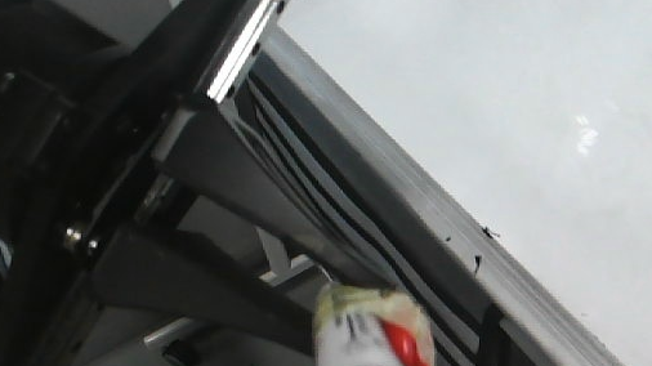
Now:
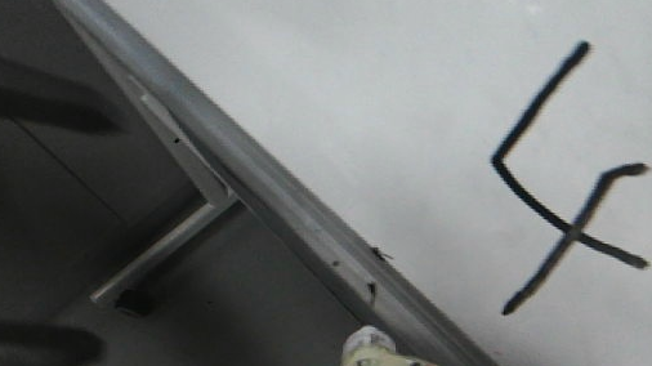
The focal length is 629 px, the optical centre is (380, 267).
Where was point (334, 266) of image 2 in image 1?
[447, 241]
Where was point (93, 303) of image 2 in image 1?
[144, 345]
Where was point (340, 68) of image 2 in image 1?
[483, 86]
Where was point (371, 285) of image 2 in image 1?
[478, 257]
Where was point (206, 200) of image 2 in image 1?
[271, 268]
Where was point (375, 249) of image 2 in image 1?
[485, 229]
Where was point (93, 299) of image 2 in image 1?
[145, 342]
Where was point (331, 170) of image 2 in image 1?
[458, 165]
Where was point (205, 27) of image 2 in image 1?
[372, 56]
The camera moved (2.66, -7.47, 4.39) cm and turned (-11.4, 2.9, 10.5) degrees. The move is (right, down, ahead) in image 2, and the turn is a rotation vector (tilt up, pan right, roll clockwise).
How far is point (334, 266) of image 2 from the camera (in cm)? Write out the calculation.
Match in image 1: (447, 241)
Lens distortion: small
With the camera's turn undone = (447, 241) rotated by (11.4, -2.9, -10.5) degrees = (399, 105)
Shift in y = 105 - 266 = -161 px
Pixels from centre = 105 - 267 = -162 px
Depth = (focal length * move down - pixels from centre * move ahead) / shift = (629 * (-7.47) - (-162) * 4.39) / (-161) = (-4698.63 - (-711.18)) / (-161) = -3987.45 / (-161) = 24.8 cm
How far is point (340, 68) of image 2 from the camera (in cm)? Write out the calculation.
Match in image 1: (483, 86)
Lens distortion: small
With the camera's turn undone = (483, 86) rotated by (11.4, -2.9, -10.5) degrees = (409, -72)
Shift in y = -72 - 68 = -140 px
Pixels from centre = -72 - 267 = -339 px
Depth = (focal length * move down - pixels from centre * move ahead) / shift = (629 * (-7.47) - (-339) * 4.39) / (-140) = (-4698.63 - (-1488.21)) / (-140) = -3210.42 / (-140) = 22.9 cm
